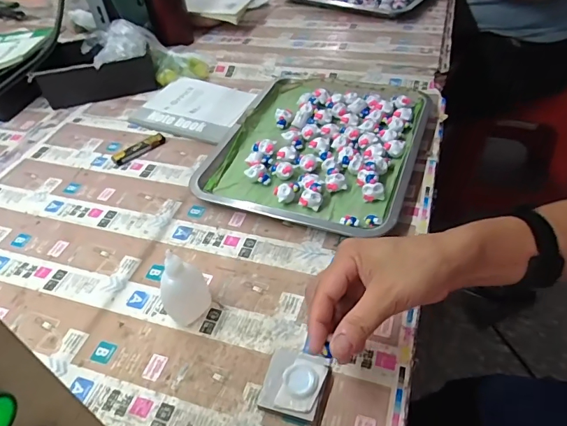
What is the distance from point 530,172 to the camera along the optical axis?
141.7 centimetres

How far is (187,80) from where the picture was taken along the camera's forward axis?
2.403ft

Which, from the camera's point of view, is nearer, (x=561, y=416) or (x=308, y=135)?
(x=561, y=416)

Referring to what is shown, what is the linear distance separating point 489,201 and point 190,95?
3.782 ft

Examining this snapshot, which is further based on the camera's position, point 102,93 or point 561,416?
point 102,93

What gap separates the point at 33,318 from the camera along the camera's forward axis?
1.463 feet

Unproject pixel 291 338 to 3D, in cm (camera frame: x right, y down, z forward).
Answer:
(0.8, 11.7, 40.6)

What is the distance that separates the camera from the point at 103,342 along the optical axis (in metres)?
0.42

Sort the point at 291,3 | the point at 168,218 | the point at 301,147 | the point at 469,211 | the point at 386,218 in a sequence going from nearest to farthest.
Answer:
the point at 386,218
the point at 168,218
the point at 301,147
the point at 291,3
the point at 469,211

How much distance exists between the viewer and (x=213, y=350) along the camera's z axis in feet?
1.33

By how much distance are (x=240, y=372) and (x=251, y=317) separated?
0.06 metres

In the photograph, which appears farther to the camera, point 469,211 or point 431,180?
point 469,211

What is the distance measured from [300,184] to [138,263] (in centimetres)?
21.2

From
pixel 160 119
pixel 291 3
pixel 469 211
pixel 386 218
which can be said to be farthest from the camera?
pixel 469 211

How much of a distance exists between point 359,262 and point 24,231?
433mm

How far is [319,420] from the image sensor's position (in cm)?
35.3

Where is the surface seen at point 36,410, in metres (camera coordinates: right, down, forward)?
(-0.156, 0.124, 0.280)

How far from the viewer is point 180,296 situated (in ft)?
1.34

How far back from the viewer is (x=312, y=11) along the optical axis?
0.84 meters

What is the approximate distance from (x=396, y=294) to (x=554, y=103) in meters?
0.99

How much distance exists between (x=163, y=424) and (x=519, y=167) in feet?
4.64

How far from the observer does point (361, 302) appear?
322 mm

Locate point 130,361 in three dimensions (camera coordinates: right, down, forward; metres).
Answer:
(-0.141, 0.137, 0.405)
